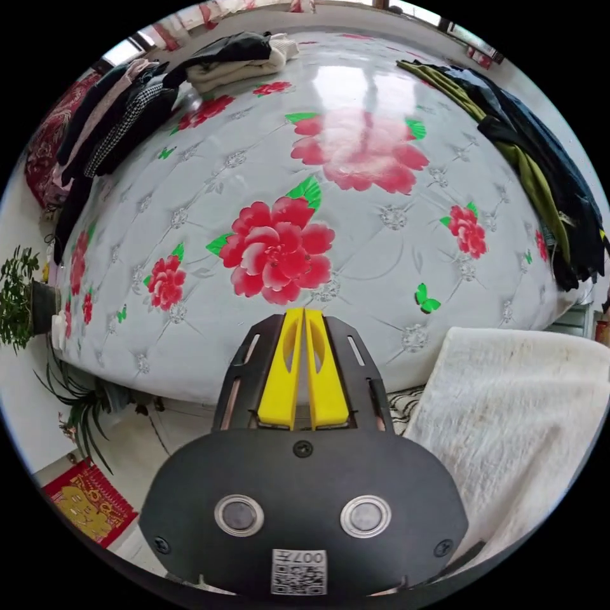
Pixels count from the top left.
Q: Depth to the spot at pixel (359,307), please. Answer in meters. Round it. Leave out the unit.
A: 0.17
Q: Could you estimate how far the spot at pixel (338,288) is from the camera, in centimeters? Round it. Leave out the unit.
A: 17
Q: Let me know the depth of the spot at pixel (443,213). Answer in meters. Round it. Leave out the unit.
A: 0.16
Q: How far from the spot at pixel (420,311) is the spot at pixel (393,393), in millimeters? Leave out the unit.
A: 94
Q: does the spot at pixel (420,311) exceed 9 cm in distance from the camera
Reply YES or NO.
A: YES
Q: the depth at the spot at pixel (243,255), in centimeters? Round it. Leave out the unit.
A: 17
